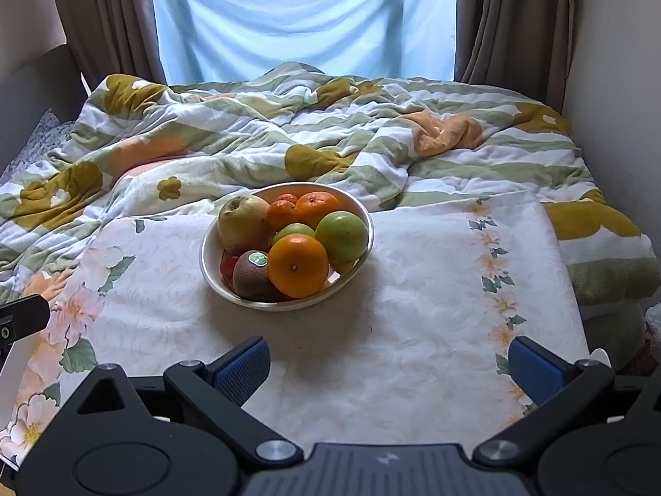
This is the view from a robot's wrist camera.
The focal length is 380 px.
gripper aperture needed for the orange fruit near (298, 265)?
Looks like 57mm.

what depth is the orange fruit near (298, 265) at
Approximately 330mm.

